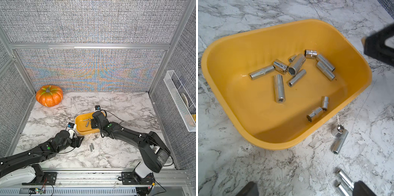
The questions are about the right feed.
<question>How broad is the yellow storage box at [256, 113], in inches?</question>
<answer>6.2</answer>
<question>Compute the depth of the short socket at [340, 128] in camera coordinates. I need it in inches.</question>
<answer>8.4</answer>
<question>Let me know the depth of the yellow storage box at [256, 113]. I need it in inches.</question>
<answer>7.7</answer>
